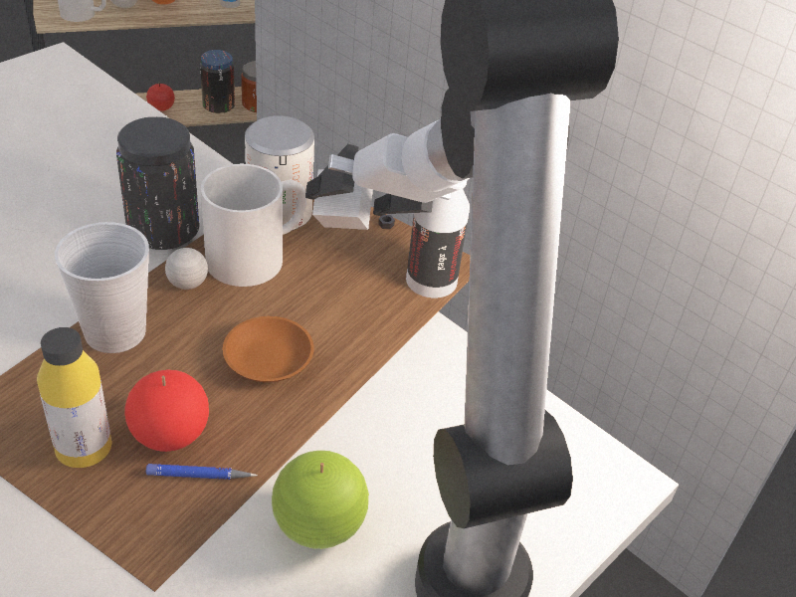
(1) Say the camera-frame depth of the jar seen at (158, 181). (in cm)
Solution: 97.9
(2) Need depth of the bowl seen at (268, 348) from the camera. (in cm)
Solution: 94.6
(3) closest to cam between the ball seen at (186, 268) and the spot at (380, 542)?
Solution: spot at (380, 542)
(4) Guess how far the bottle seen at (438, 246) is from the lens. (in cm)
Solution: 97.8
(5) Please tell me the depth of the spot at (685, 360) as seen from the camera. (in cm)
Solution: 127.4
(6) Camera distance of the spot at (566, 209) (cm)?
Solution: 130.3
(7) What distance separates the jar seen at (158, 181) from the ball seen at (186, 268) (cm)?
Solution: 9.3
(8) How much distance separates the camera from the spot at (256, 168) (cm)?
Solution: 100.6
